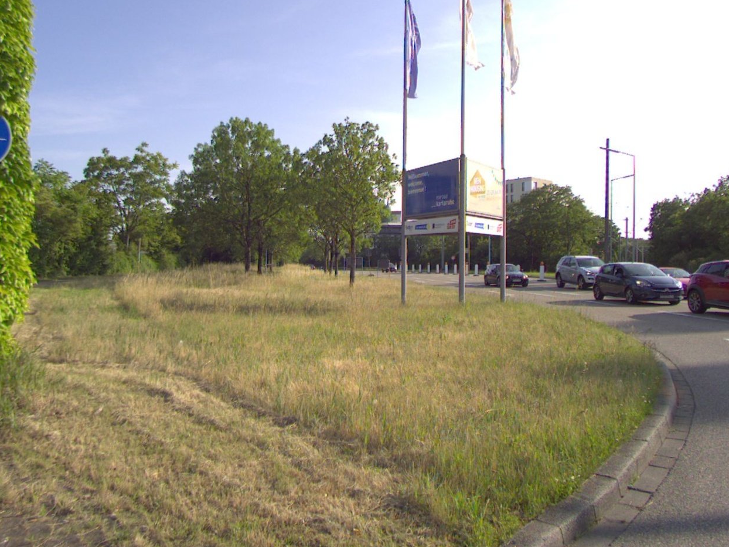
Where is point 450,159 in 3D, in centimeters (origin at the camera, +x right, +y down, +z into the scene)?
(249, -327, 1758)

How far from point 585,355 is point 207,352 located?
505cm

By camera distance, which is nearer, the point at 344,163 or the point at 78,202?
the point at 344,163

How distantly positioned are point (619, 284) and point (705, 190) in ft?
197

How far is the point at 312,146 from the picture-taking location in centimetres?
3458

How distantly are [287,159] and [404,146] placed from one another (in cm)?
1655

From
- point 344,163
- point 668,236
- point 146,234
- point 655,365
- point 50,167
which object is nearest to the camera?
point 655,365

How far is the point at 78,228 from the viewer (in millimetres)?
38855

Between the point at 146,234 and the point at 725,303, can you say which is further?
the point at 146,234

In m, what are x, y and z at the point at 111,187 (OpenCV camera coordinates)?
(-23.63, -7.72, 51.88)

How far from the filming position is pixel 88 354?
289 inches

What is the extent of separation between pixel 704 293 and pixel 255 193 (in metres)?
24.1

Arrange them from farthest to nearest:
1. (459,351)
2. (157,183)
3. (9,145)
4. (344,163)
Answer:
(157,183), (344,163), (459,351), (9,145)

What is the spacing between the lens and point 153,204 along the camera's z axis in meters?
58.0

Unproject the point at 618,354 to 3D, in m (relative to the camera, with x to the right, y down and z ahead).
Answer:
(3.24, 1.00, 7.97)

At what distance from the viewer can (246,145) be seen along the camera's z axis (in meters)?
40.2

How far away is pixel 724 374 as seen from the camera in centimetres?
830

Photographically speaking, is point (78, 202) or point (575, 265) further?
point (78, 202)

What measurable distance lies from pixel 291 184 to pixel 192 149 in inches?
404

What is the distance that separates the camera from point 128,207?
4983 cm

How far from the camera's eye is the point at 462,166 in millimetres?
17059

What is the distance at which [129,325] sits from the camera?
10957 millimetres

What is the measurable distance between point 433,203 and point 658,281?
8.79m
